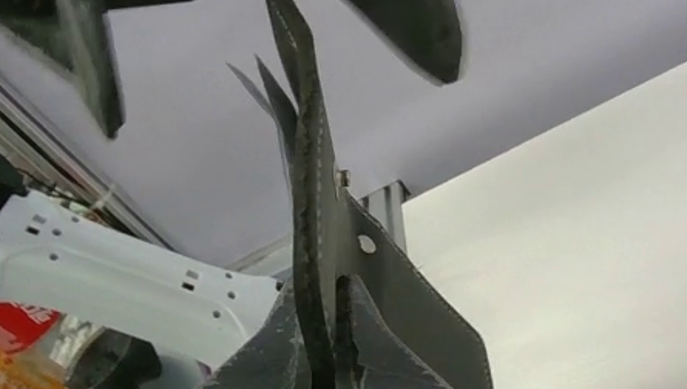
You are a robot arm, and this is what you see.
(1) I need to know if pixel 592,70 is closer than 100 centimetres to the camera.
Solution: yes
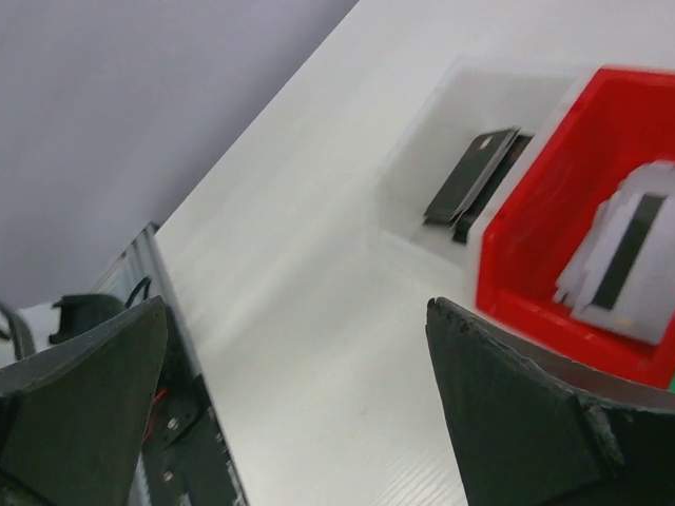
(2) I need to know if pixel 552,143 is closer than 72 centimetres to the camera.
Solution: yes
